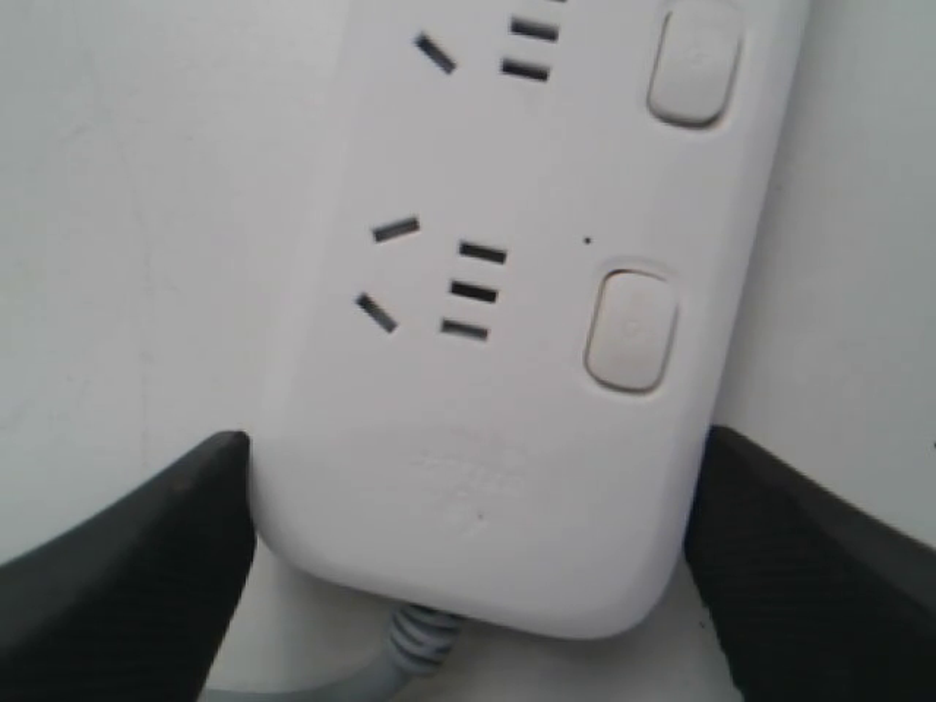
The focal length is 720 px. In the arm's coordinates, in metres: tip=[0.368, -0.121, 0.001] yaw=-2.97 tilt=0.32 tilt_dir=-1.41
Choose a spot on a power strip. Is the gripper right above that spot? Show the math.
Power strip: at (499, 410)
Going straight down, the gripper lands at: (475, 510)
Gap right in the picture ≈ 0.003 m
Gap up in the picture ≈ 0.019 m
Picture right, in the arm's axes = (cos(yaw), sin(yaw)) = (cos(-2.97), sin(-2.97)) = (-0.985, -0.171)
Picture up, in the arm's axes = (-sin(yaw), cos(yaw)) = (0.171, -0.985)
Move = gap right × picture right + gap up × picture up = 0.003 × (-0.985, -0.171) + 0.019 × (0.171, -0.985) = (0.000, -0.019) m
New position = tip + move = (0.368, -0.121) + (0.000, -0.019) = (0.368, -0.140) m
Distance to move = √(0.000² + (-0.019)²) = 0.019 m
Lined up (within 0.02 m)? 0.019 < 0.02, so yes
